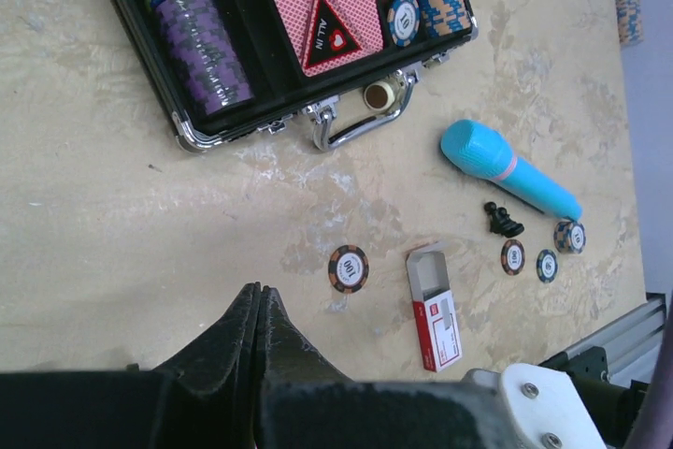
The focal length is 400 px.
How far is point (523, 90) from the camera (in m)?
0.46
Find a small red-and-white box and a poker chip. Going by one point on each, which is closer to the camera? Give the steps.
Small red-and-white box: pixel (426, 266), depth ≈ 36.8 cm
Poker chip: pixel (350, 268), depth ≈ 33.1 cm
Compare the depths: 33.1 < 36.8
Closer to the camera: poker chip
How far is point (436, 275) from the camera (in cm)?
37.1
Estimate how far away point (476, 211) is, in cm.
41.3
